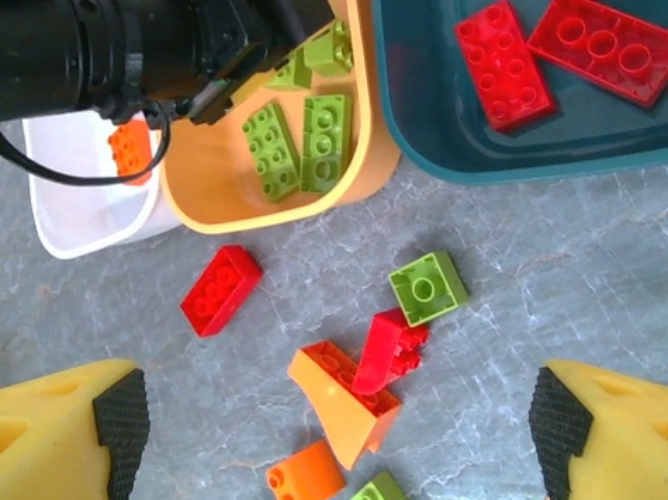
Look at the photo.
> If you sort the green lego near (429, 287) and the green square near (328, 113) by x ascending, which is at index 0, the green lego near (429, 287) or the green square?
the green square
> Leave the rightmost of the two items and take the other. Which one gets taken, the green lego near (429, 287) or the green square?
the green square
